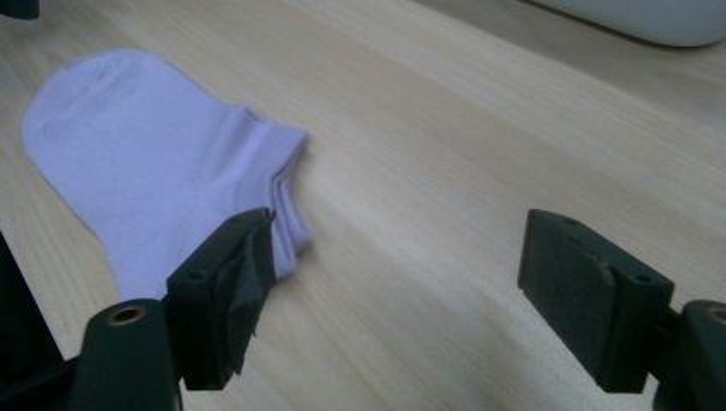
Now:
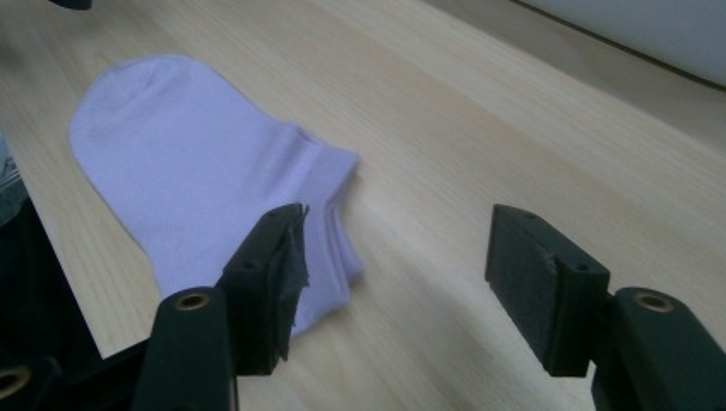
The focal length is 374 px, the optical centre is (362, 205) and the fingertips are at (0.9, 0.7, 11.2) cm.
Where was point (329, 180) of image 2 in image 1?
[276, 155]
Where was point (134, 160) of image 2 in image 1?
[87, 151]
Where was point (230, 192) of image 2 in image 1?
[181, 175]
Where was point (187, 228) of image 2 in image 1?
[139, 212]
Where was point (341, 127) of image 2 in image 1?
[291, 106]
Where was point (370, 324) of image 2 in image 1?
[321, 291]
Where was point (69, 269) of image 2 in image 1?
[23, 263]
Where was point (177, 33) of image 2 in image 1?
[131, 29]
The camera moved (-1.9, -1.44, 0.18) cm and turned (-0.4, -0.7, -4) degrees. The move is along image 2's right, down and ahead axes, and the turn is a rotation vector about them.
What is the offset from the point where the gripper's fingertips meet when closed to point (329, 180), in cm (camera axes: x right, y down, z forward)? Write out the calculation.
Same point in image 1: (276, 155)
Lens distortion: small
Corrected for the turn = (276, 155) rotated by (0.4, 0.7, 4) degrees = (284, 147)
Shift in x = 284 − 329 = -45 px
Pixels from centre = 284 − 362 = -78 px
Depth = (focal length × move right − pixels from centre × move ahead) / shift = (374 × (-1.9) − (-78) × 0.18) / (-45) = (-710.6 − (-14.04)) / (-45) = -696.56 / (-45) = 15.5 cm
Right of the camera = (x − centre x) × depth / focal length = (329 − 362) × 15.5 / 374 = -1.4 cm
Down from the camera = (y − centre y) × depth / focal length = (180 − 205) × 15.5 / 374 = -1.0 cm
Offset = (right, down, depth) − fingertips = (-1.4, -1.0, 15.5) − (0.9, 0.7, 11.2) = (-2.3, -1.7, 4.3) cm
Between the fingers? no
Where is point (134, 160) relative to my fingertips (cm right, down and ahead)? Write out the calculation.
Same point in image 1: (87, 151)
Lens distortion: small
Corrected for the turn = (87, 151) rotated by (0.4, 0.7, 4) degrees = (98, 130)
Shift in x = 98 − 134 = -36 px
Pixels from centre = 98 − 362 = -264 px
Depth = (focal length × move right − pixels from centre × move ahead) / shift = (374 × (-1.9) − (-264) × 0.18) / (-36) = (-710.6 − (-47.52)) / (-36) = -663.08 / (-36) = 18.4 cm
Right of the camera = (x − centre x) × depth / focal length = (134 − 362) × 18.4 / 374 = -11.2 cm
Down from the camera = (y − centre y) × depth / focal length = (160 − 205) × 18.4 / 374 = -2.2 cm
Offset = (right, down, depth) − fingertips = (-11.2, -2.2, 18.4) − (0.9, 0.7, 11.2) = (-12.1, -2.9, 7.2) cm
Between the fingers? no
